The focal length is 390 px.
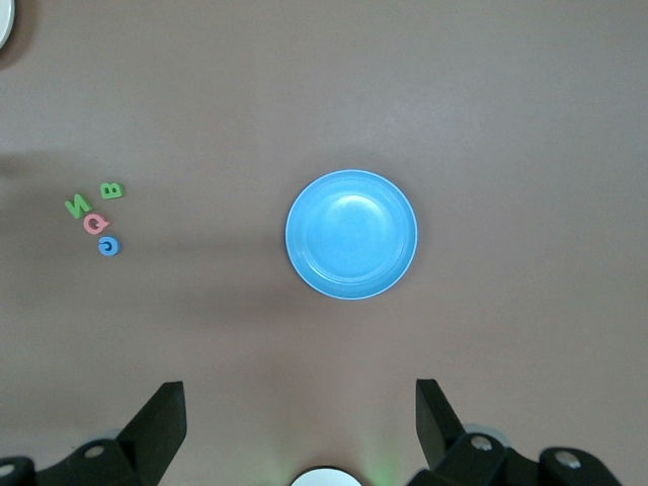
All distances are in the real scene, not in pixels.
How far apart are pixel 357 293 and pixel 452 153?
254 mm

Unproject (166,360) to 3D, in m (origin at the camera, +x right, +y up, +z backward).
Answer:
(-0.272, -0.198, -0.664)

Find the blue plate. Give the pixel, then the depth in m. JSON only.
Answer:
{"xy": [351, 233], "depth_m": 0.607}

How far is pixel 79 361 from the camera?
67.1 centimetres

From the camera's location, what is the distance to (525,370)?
643 mm

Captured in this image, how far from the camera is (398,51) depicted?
56.0 centimetres

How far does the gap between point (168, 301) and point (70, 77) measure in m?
0.372

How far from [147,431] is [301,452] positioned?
0.651 m

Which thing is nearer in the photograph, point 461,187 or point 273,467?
point 461,187

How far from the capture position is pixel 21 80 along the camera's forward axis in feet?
1.927

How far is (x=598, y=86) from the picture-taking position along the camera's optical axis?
55.8 cm

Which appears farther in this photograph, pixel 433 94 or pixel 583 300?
pixel 583 300

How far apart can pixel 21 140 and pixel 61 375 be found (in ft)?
1.306

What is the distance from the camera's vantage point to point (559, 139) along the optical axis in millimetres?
573

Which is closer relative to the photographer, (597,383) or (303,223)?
(303,223)

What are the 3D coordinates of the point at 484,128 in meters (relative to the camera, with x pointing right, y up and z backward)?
(0.233, 0.172, -0.575)

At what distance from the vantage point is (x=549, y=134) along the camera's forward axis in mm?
572

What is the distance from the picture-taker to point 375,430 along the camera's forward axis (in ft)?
2.212
